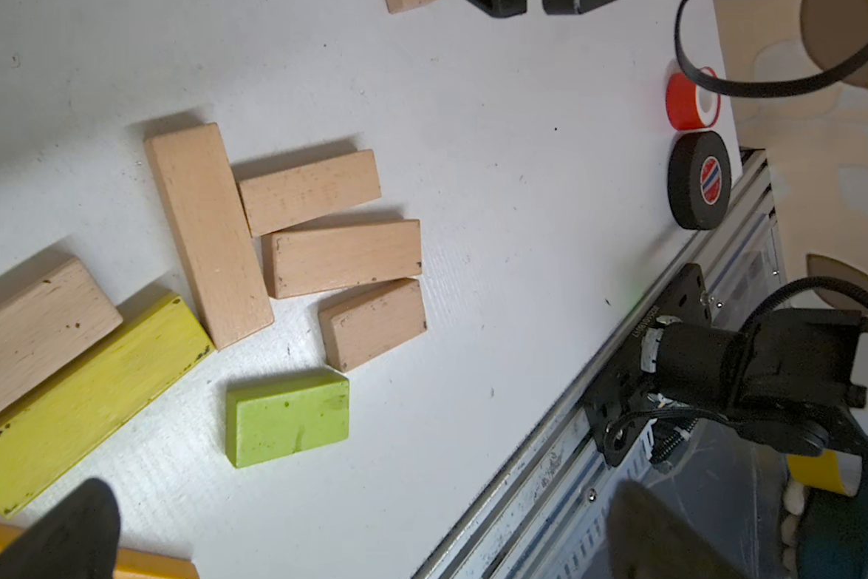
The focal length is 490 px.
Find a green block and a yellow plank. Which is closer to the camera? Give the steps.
Green block: at (289, 417), depth ≈ 23.4 cm
Yellow plank: at (18, 454), depth ≈ 17.7 cm
Comparison: 17.7 < 23.4
Closer: yellow plank
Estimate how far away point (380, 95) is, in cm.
27.4
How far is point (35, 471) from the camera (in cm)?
18.1
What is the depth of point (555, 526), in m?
0.363
